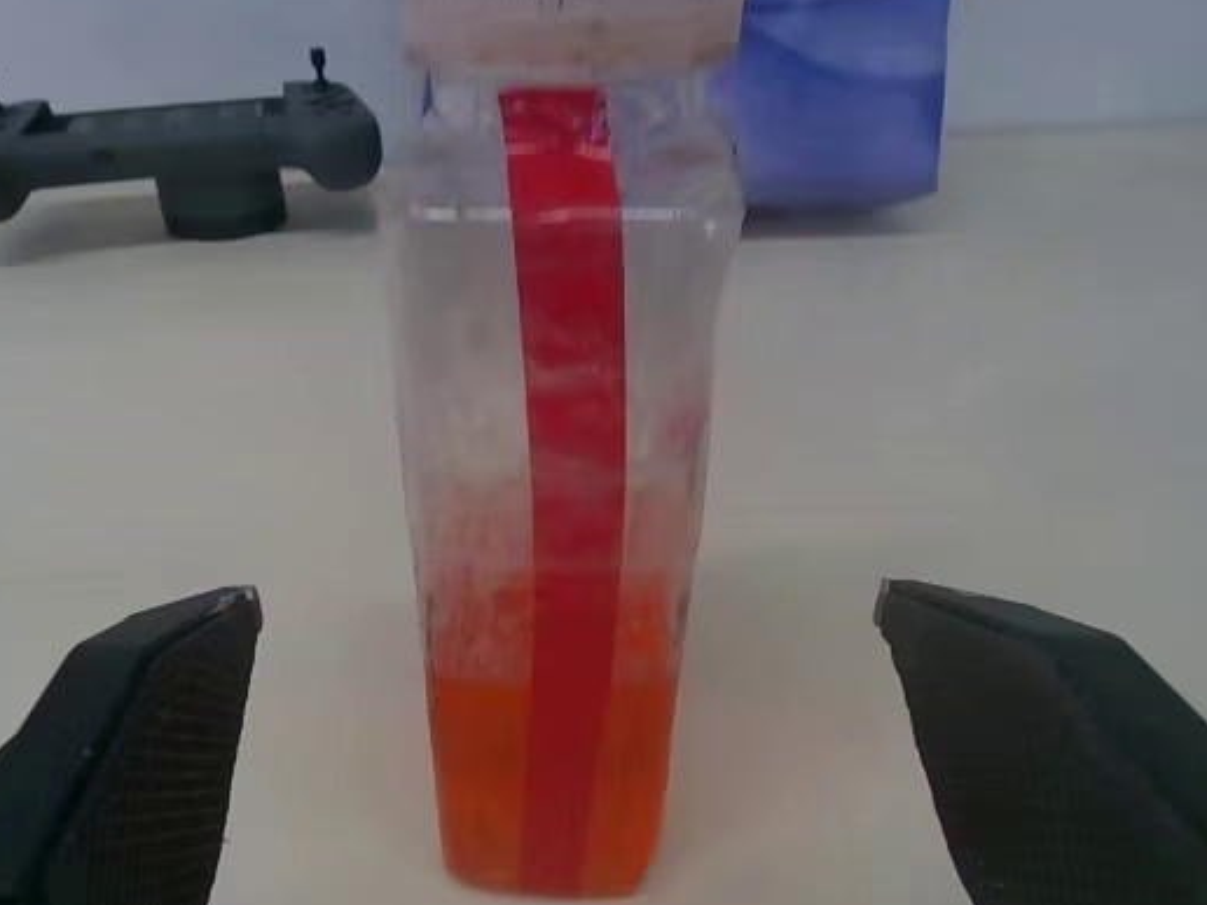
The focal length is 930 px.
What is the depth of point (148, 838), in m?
0.071
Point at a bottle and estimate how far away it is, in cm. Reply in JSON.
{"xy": [555, 438], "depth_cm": 12.1}
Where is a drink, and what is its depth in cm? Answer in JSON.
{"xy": [546, 786], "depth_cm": 15.5}
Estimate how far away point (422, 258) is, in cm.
11.1
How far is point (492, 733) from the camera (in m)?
0.149
